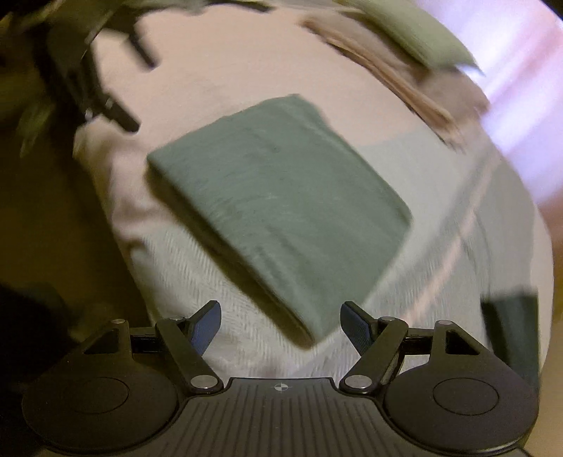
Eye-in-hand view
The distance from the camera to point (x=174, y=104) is 0.341m.
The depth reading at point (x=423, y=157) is 0.491m.
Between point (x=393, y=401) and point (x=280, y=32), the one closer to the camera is point (x=393, y=401).
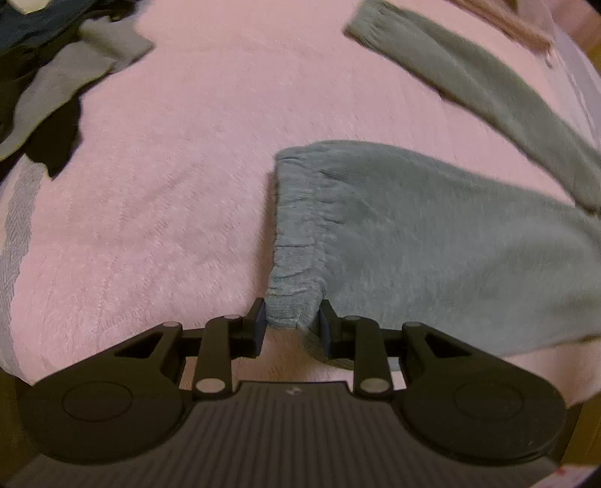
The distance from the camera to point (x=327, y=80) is 0.280m.
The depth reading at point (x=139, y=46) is 0.254m.
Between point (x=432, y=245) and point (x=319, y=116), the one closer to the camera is point (x=432, y=245).
